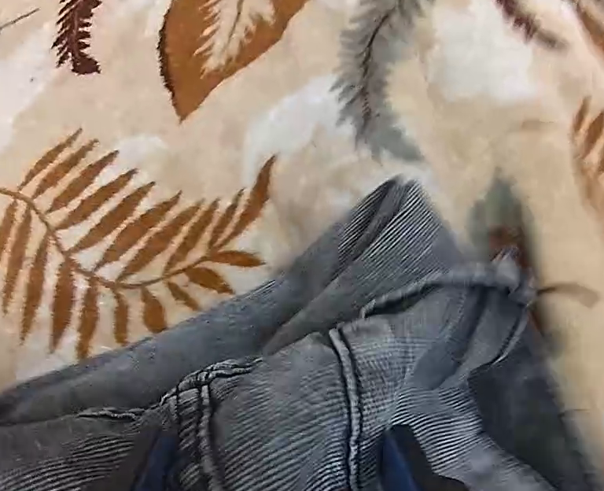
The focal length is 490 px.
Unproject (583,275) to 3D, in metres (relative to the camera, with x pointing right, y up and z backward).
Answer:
(0.153, -0.012, -0.231)

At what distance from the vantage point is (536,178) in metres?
0.256

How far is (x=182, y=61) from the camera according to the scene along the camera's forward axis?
0.938 ft

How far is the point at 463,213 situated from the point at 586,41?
0.762 feet

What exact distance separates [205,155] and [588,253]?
218 millimetres

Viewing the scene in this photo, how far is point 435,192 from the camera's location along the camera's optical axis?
8.45 inches

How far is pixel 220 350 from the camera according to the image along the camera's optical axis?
17.6 cm

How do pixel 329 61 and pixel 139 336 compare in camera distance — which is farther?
pixel 329 61

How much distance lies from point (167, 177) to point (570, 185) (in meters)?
0.230

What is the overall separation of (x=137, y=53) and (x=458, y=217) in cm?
22.4

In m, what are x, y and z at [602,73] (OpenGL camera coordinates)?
(0.233, 0.141, -0.308)

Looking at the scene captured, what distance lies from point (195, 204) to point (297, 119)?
68 mm

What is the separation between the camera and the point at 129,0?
0.318 metres

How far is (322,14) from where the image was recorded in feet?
0.981

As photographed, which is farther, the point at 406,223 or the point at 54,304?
the point at 54,304

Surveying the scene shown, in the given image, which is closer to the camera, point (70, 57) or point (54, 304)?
point (54, 304)

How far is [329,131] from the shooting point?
9.14 inches

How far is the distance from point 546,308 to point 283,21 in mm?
237

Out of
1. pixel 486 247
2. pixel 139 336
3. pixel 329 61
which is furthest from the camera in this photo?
pixel 329 61

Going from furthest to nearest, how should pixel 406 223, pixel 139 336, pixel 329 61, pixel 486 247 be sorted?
pixel 329 61
pixel 486 247
pixel 139 336
pixel 406 223

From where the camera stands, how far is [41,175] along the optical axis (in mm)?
247

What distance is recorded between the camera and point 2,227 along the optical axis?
23.1cm

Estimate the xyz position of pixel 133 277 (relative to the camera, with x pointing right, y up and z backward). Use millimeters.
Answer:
(-81, -14, -223)
